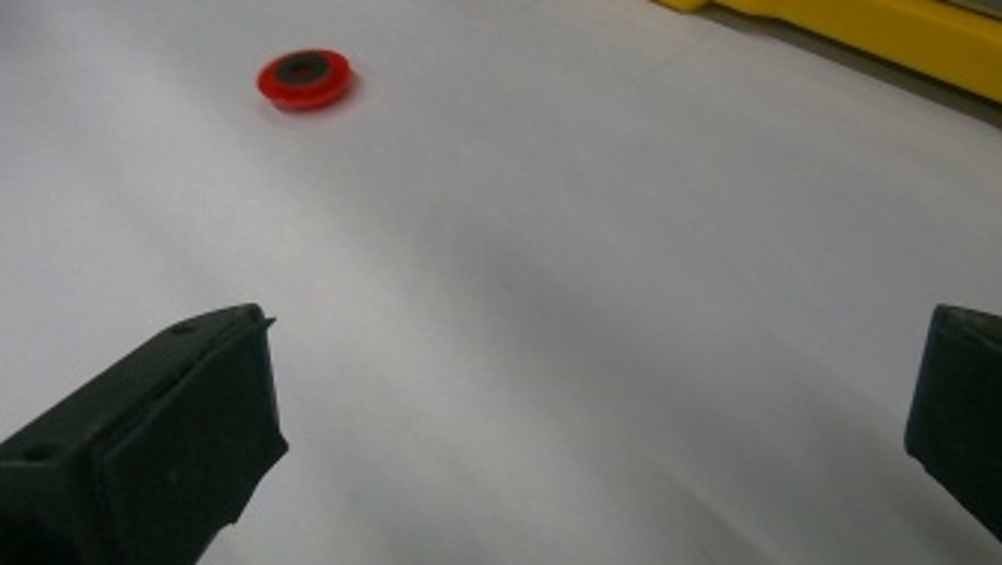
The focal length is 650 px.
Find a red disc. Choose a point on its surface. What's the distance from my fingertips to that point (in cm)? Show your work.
Where the fingertips would meet: at (588, 346), depth ≈ 11.2 cm
Red disc: at (304, 78), depth ≈ 20.1 cm
Forward = object depth - fingertip depth = 20.1 - 11.2 = 8.9 cm
Right of the fingertips ≈ -8.1 cm
Down from the fingertips ≈ -7.8 cm
Distance = sqrt(forward^2 + right^2 + down^2) = sqrt(8.9^2 + (-8.1)^2 + (-7.8)^2) = 14.3 cm
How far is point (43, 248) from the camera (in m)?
0.168
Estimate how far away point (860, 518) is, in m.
0.122
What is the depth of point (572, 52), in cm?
21.8
